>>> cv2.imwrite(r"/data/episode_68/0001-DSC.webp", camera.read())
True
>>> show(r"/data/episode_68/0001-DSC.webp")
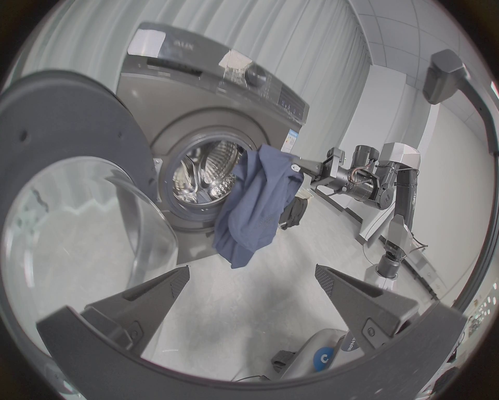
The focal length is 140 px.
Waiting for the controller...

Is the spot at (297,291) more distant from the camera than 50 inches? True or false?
False.
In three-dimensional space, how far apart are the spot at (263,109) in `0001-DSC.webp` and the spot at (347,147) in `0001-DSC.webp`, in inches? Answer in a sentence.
Between the spot at (263,109) in `0001-DSC.webp` and the spot at (347,147) in `0001-DSC.webp`, the distance is 94.7 inches.
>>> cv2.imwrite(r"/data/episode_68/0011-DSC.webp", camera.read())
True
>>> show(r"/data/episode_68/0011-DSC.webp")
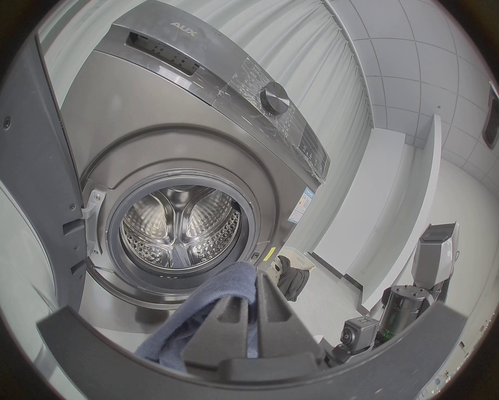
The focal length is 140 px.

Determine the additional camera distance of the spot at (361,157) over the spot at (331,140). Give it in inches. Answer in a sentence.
The depth gap between the spot at (331,140) and the farther spot at (361,157) is 28.3 inches.
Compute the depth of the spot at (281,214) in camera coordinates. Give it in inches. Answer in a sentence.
Seen from the camera, the spot at (281,214) lies at a depth of 14.3 inches.
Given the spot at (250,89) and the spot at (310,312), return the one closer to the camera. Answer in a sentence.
Between the spot at (250,89) and the spot at (310,312), the one that comes first in depth is the spot at (250,89).
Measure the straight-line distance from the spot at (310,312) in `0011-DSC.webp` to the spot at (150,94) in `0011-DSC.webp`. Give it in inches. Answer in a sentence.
The actual distance between the spot at (310,312) in `0011-DSC.webp` and the spot at (150,94) in `0011-DSC.webp` is close to 56.1 inches.
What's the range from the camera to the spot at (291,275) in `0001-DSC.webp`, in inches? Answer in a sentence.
By my estimate, the spot at (291,275) in `0001-DSC.webp` is 31.0 inches from the camera.
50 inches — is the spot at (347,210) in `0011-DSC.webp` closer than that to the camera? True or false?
False.
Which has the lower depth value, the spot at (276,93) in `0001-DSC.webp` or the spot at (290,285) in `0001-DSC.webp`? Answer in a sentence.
Weighing the spot at (276,93) in `0001-DSC.webp` against the spot at (290,285) in `0001-DSC.webp` for camera distance, the nearer is the spot at (276,93) in `0001-DSC.webp`.
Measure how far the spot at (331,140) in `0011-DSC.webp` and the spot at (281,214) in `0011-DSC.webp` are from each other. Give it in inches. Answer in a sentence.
The real-world distance between the spot at (331,140) in `0011-DSC.webp` and the spot at (281,214) in `0011-DSC.webp` is approximately 55.9 inches.
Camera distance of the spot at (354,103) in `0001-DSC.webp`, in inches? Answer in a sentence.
From where the picture was taken, the spot at (354,103) in `0001-DSC.webp` is about 63.5 inches away.
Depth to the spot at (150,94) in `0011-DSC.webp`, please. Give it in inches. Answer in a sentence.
The distance between the camera and the spot at (150,94) in `0011-DSC.webp` comes out to 4.9 inches.
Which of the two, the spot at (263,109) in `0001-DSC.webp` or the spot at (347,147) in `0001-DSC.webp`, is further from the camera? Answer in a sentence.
Of the spot at (263,109) in `0001-DSC.webp` and the spot at (347,147) in `0001-DSC.webp`, the more remote from the camera is the spot at (347,147) in `0001-DSC.webp`.
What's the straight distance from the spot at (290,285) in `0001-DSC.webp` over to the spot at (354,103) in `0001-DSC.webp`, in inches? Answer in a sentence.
The 3D distance between the spot at (290,285) in `0001-DSC.webp` and the spot at (354,103) in `0001-DSC.webp` comes to 110.8 inches.
